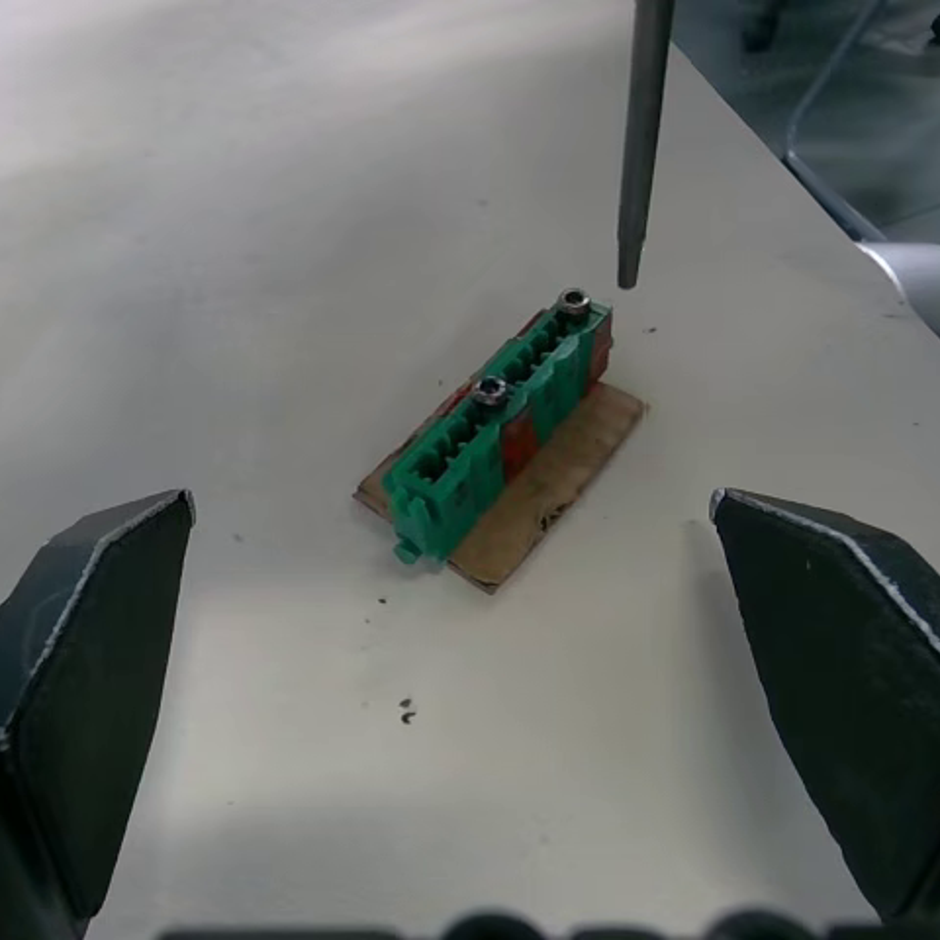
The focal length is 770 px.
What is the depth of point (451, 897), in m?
0.09
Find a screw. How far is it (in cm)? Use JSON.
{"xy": [488, 392], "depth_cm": 10.7}
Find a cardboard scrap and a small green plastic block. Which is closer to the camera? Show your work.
Cardboard scrap: at (606, 416), depth ≈ 12.5 cm
Small green plastic block: at (449, 474), depth ≈ 10.3 cm
Compare the depths: 10.3 < 12.5
Closer to the camera: small green plastic block
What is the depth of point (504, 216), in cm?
16.2
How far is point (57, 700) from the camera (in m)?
0.06
